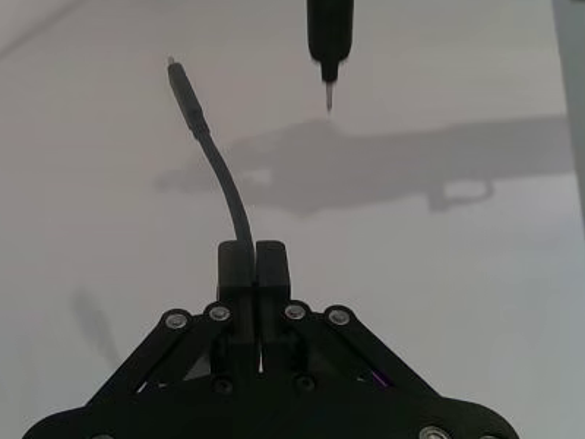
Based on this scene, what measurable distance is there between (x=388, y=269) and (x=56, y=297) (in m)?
0.172

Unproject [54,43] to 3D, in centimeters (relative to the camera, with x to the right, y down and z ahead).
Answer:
(-25.6, -19.1, 59.1)

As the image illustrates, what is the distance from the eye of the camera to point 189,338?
0.141 metres

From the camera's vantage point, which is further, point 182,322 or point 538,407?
point 538,407

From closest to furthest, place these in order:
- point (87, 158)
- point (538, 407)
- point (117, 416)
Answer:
point (117, 416), point (538, 407), point (87, 158)

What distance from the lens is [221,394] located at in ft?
0.372

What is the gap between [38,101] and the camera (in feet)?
1.575

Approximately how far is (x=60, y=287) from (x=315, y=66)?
0.920ft

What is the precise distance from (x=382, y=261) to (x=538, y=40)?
28.1 centimetres

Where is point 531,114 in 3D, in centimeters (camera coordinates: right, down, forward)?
(15.3, -6.8, 38.4)

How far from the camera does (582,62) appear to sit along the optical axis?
78.0cm

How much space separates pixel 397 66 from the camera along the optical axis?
46.0 centimetres

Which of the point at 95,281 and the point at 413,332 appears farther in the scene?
the point at 95,281

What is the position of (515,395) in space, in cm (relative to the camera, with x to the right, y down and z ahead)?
(8.5, 6.7, 23.3)

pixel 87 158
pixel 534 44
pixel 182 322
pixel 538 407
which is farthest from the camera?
pixel 534 44

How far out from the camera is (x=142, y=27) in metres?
0.597

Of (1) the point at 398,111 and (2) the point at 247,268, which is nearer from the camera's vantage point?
(2) the point at 247,268

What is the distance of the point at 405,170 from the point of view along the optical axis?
0.352 metres

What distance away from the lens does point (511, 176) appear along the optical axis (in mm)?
338

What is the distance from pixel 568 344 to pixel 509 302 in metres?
0.029

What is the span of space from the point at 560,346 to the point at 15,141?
39.0cm

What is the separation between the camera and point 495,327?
0.848ft

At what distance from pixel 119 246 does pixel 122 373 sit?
20.3cm
